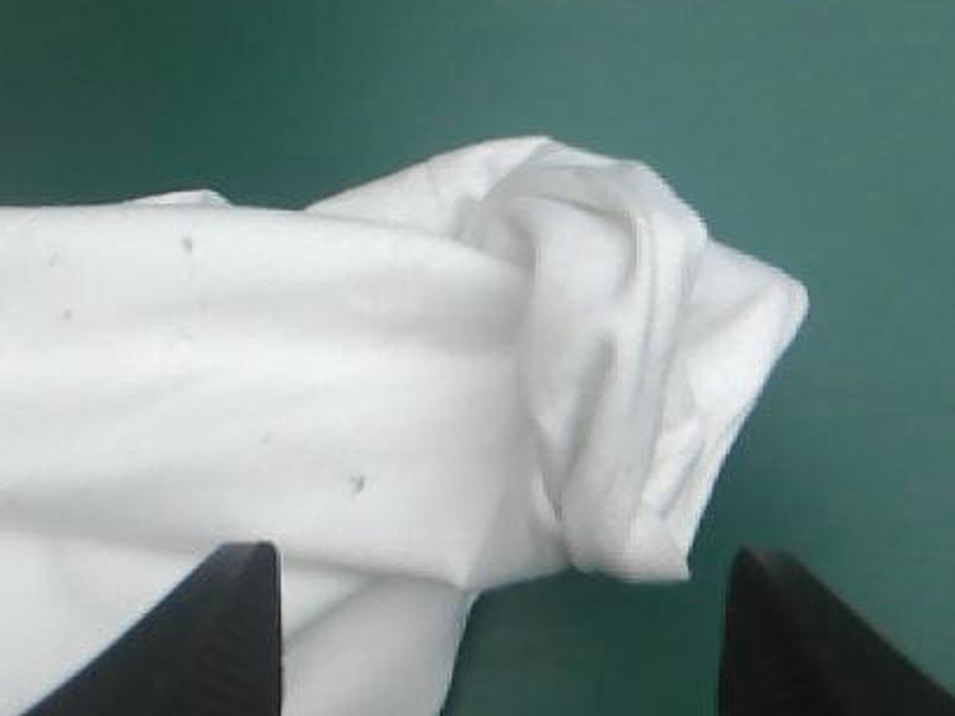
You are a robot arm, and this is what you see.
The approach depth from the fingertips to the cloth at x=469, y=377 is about 0.071 meters.
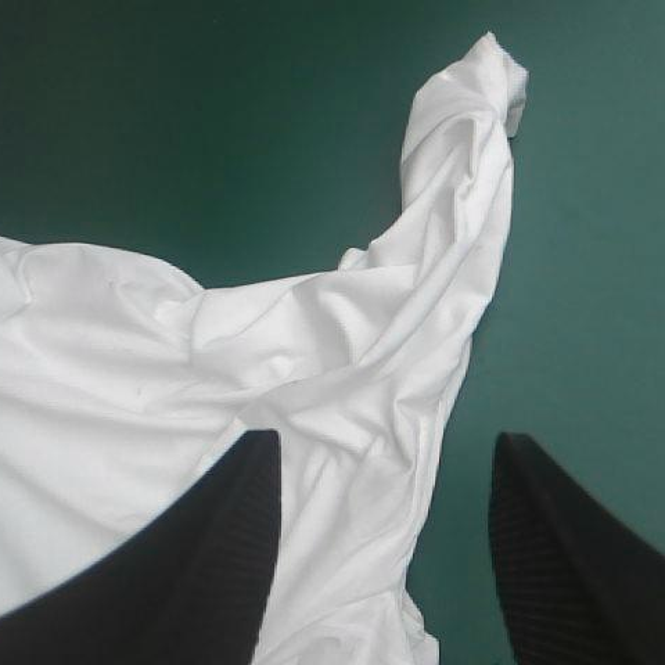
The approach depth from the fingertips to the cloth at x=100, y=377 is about 0.251 meters.
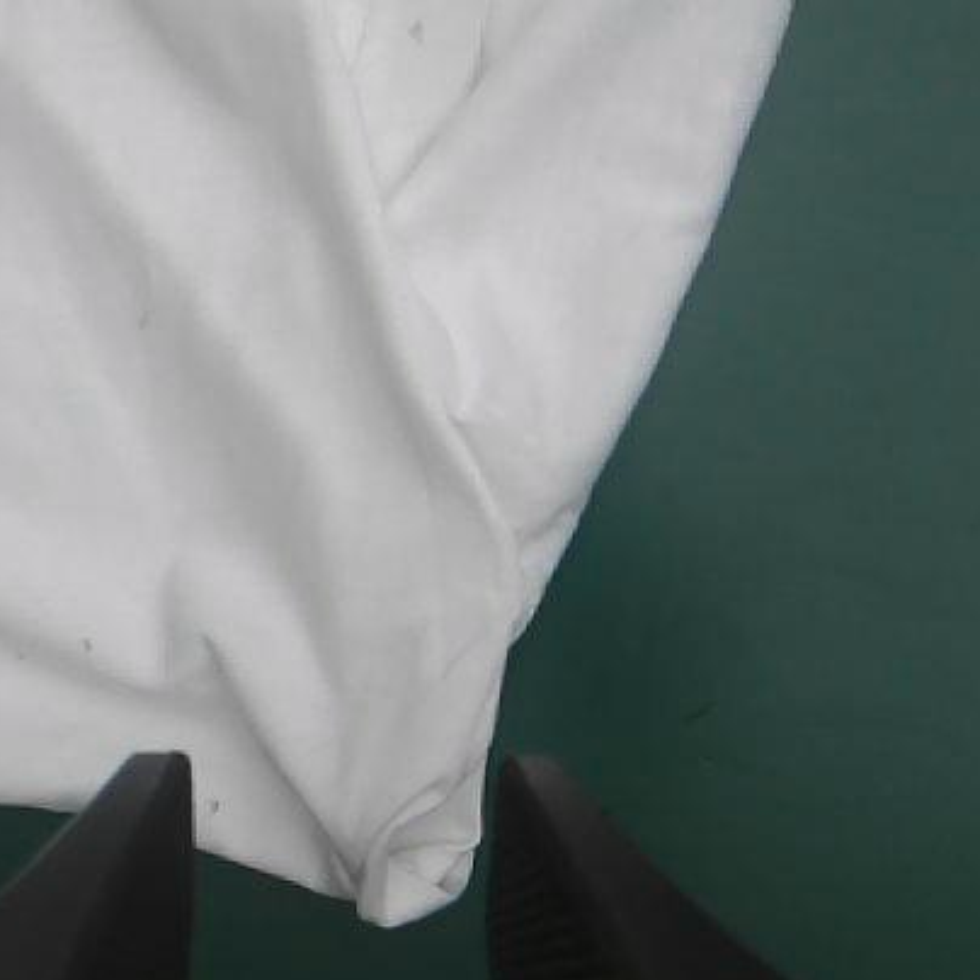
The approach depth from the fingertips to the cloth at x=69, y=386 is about 0.178 meters.
